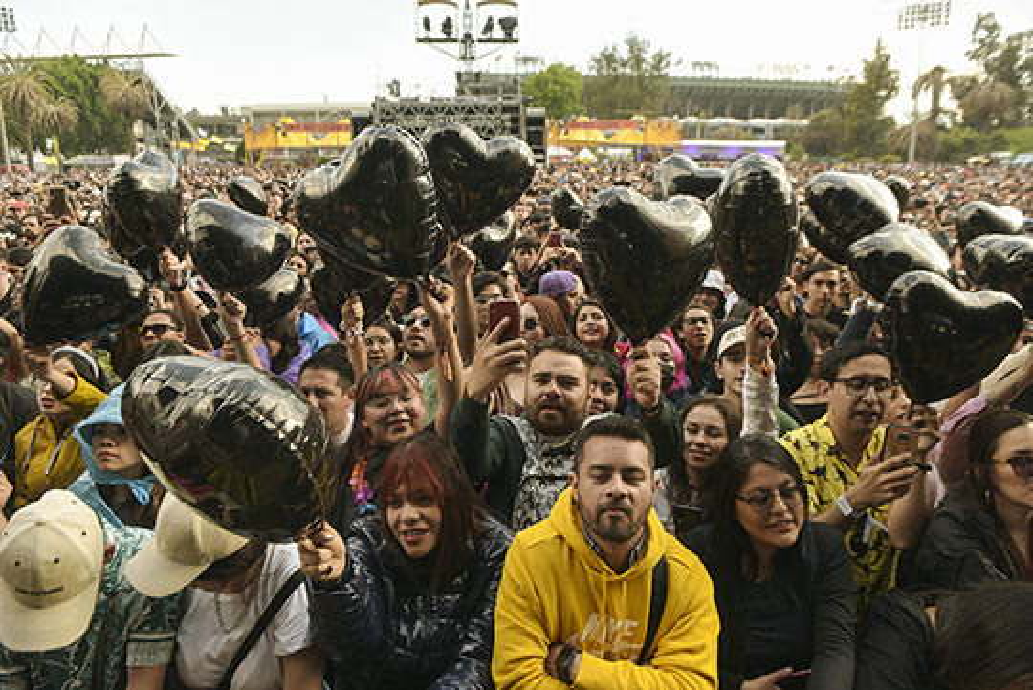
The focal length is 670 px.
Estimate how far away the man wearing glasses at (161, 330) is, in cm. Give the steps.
Edges: (137, 333), (181, 323)
Physical size ≈ 26.5 cm
Apparent size = √((181 - 137)² + (333 - 323)²) = 45 px
Distance = focal length · physical size / apparent size = 670 · 26.5 / 45 = 394.6 cm
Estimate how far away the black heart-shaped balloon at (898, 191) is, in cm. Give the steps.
Edges: (885, 177), (905, 209)
Physical size ≈ 26.3 cm
Apparent size = √((905 - 885)² + (209 - 177)²) = 38 px
Distance = focal length · physical size / apparent size = 670 · 26.3 / 38 = 463.7 cm
